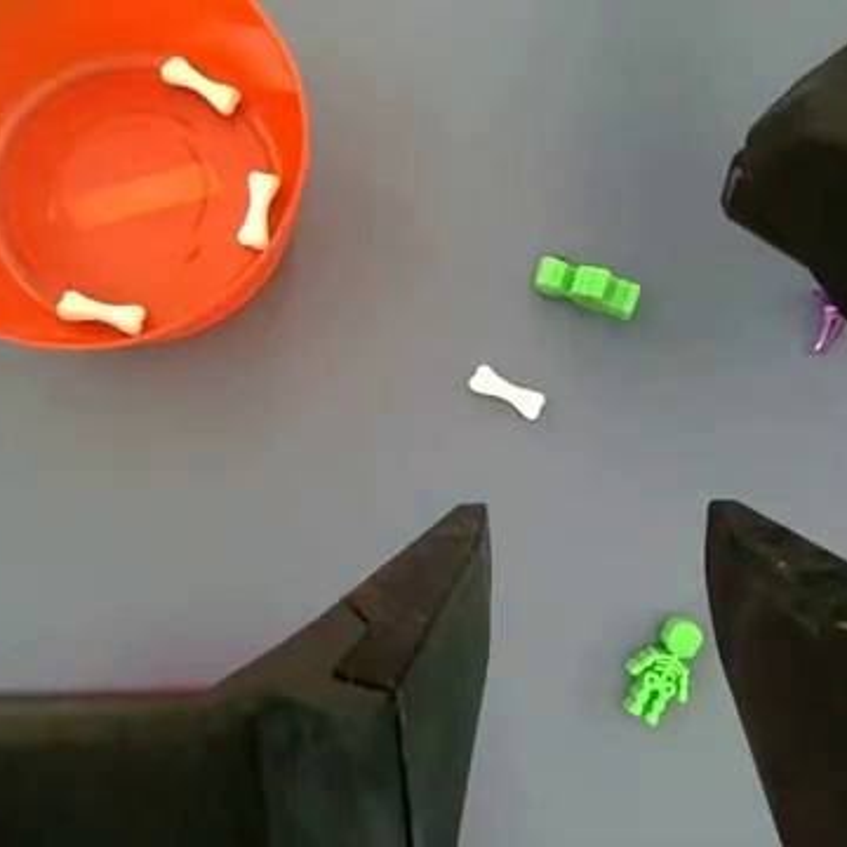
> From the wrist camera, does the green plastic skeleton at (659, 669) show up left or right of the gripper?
Right.
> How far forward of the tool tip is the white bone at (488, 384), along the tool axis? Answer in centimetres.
14.6 cm.
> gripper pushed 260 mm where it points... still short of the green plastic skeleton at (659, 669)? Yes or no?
No.
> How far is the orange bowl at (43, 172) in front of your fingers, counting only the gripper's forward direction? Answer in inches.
6.1 in.
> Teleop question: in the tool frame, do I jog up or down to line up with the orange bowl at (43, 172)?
Up.
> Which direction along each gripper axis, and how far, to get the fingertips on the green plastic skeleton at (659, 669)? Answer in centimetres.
Right by 3.3 cm, down by 10.5 cm, forward by 10.6 cm.
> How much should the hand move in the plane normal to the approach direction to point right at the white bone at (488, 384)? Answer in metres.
Left by 0.023 m, down by 0.023 m.
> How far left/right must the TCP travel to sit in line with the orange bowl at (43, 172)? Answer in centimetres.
Left by 16.2 cm.
